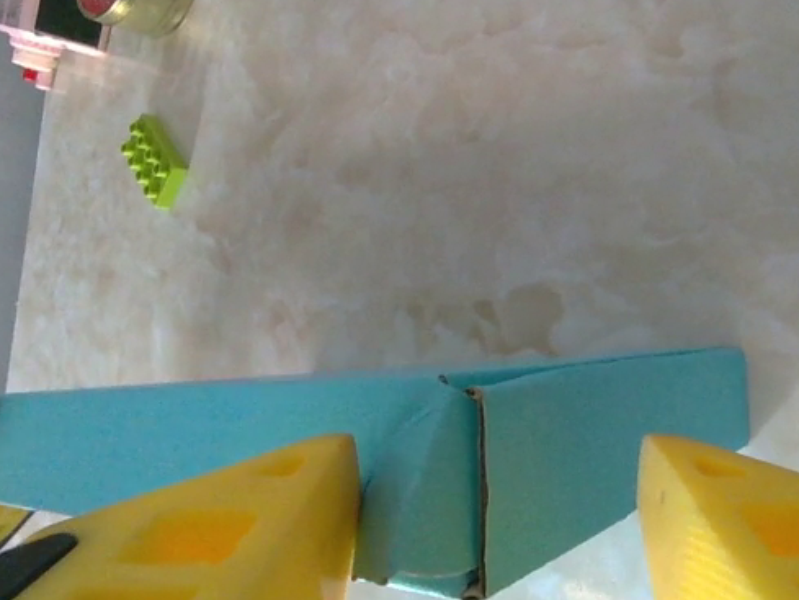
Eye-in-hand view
- Along the tool's pointing axis, how far past the tip is the green brick @ (154, 159)? In m, please.
- That'd be 0.307 m.
- The green brick @ (154, 159) - right of the hand or not?
- no
